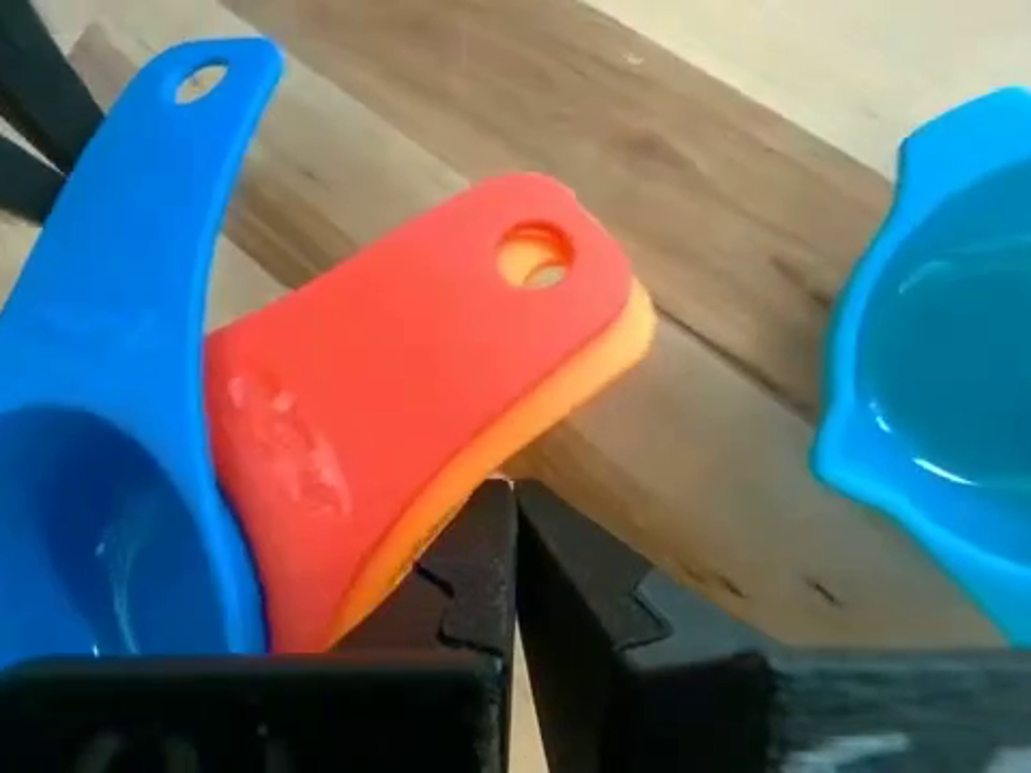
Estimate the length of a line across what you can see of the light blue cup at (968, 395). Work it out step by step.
Real span ≈ 6.5 cm
Endpoints: (968, 104), (968, 589)
Apparent span = 589 − 104 = 485 px
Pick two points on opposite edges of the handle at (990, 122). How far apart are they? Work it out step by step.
Real span ≈ 1.0 cm
Endpoints: (981, 97), (1008, 167)
Apparent span = √((1008 − 981)² + (167 − 97)²) = 75 px
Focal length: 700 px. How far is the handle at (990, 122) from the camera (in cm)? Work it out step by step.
Depth = focal length × real span / apparent span = 700 × 1.0 / 75 = 9.3 cm
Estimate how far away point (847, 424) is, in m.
0.097
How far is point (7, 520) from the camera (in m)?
0.122
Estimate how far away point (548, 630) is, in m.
0.080
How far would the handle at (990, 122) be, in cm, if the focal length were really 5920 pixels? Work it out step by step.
Depth = focal length × real span / apparent span = 5920 × 1.0 / 75 = 78.9 cm
